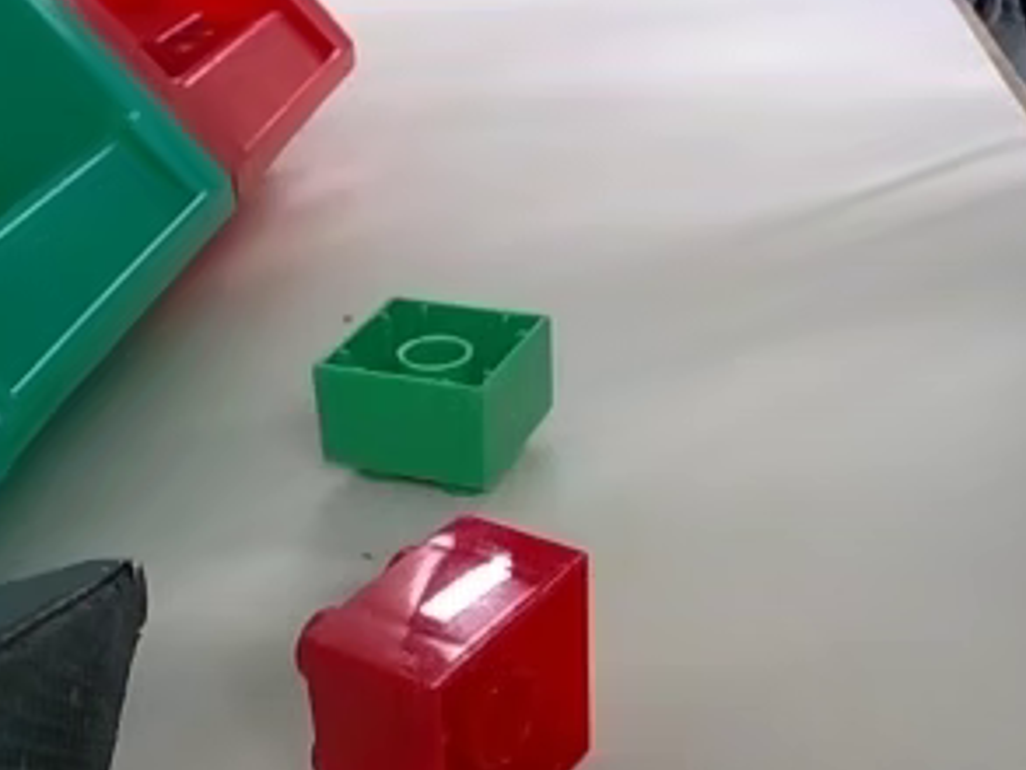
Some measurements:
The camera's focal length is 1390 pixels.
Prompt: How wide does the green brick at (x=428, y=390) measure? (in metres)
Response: 0.044 m

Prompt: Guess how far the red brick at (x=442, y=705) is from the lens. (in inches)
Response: 6.0 in

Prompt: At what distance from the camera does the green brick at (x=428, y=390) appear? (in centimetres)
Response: 24.3 cm

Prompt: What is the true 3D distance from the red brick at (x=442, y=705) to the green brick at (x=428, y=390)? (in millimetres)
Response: 100 mm

